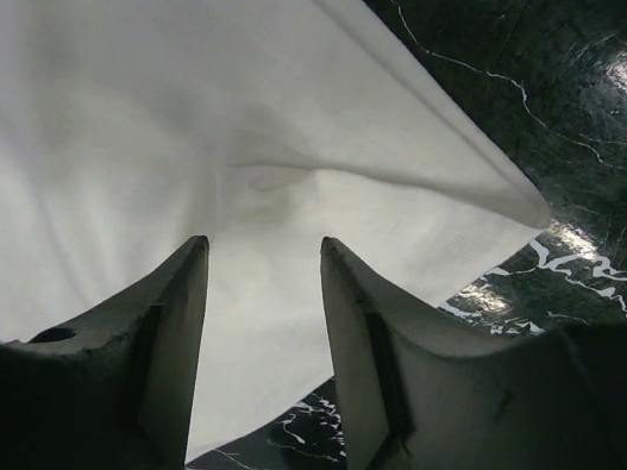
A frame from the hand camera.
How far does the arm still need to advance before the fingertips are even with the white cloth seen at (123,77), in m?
0.046
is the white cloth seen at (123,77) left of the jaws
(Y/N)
Y
